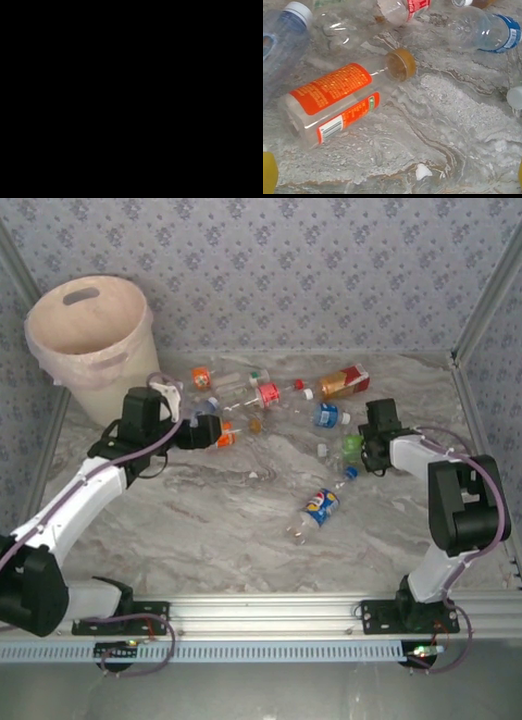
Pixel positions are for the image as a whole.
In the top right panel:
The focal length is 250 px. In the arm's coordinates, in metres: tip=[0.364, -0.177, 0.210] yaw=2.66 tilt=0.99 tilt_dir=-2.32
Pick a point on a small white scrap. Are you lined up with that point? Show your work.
Small white scrap: at (422, 172)
Spot straight below the gripper: (328, 189)
Error right in the picture ≈ 0.108 m
Error up in the picture ≈ 0.022 m
Picture right, in the arm's axes = (cos(yaw), sin(yaw)) = (cos(2.66), sin(2.66)) = (-0.886, 0.463)
Picture up, in the arm's axes = (-sin(yaw), cos(yaw)) = (-0.463, -0.886)
Move = error right × picture right + error up × picture up = 0.108 × (-0.886, 0.463) + 0.022 × (-0.463, -0.886) = (-0.106, 0.031) m
Target = tip + move = (0.364, -0.177) + (-0.106, 0.031) = (0.258, -0.146) m
Distance to move = √((-0.106)² + 0.031²) = 0.110 m
Lined up (within 0.02 m)? 0.110 ≥ 0.02, so no
